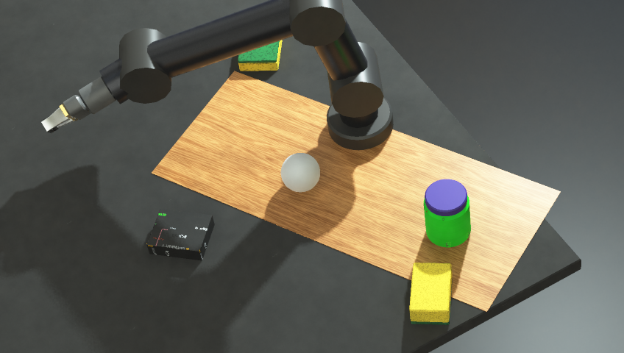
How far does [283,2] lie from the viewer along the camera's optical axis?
7.958 feet

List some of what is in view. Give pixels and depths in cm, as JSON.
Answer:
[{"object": "sponge", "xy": [430, 293], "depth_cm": 237.3}, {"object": "ball", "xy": [300, 172], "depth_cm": 253.4}]

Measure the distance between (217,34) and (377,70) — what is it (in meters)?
0.28

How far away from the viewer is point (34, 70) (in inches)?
112.08

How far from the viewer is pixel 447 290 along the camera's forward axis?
2374mm

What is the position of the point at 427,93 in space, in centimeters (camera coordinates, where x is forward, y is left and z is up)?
(269.6, -20.6, 14.7)

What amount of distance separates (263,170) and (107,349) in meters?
0.43

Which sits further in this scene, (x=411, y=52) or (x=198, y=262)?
(x=411, y=52)

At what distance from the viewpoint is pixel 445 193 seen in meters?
2.42

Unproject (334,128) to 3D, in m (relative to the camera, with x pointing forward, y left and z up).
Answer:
(2.620, -0.039, 0.083)

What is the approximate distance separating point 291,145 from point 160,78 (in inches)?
10.44

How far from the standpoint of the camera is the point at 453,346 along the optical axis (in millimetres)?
3202

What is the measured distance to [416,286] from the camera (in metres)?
2.38

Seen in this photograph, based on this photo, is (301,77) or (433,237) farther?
(301,77)

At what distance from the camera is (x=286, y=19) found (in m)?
2.42

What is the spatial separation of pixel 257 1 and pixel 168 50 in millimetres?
414

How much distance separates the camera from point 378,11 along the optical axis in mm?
3866

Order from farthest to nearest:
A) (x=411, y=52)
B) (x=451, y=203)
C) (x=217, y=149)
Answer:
(x=411, y=52)
(x=217, y=149)
(x=451, y=203)
